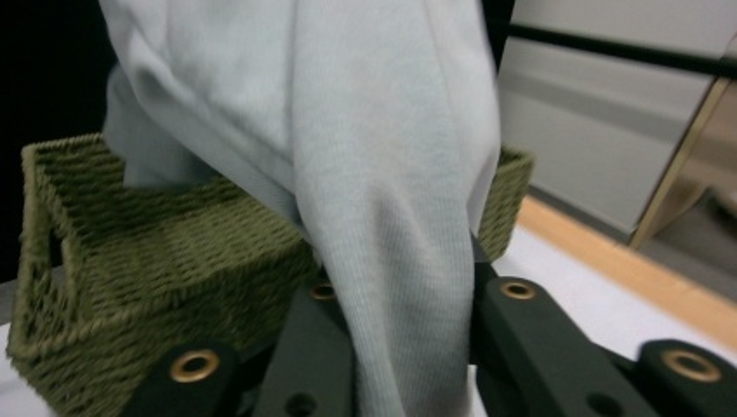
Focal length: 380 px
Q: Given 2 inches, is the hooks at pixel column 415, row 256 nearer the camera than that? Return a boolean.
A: I'd need a view that shows the hooks, and this one doesn't.
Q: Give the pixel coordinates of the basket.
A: column 172, row 252
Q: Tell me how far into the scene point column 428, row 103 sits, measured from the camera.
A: around 3.2 inches
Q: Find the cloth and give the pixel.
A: column 348, row 131
